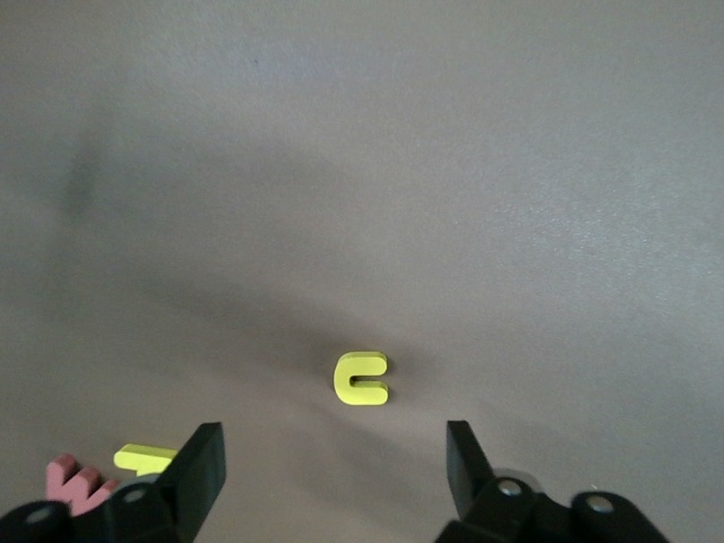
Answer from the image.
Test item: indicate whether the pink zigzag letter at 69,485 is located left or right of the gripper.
left

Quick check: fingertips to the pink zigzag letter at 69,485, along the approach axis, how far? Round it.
approx. 5 cm

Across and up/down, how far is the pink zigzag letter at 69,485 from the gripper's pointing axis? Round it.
14 cm left and 5 cm down

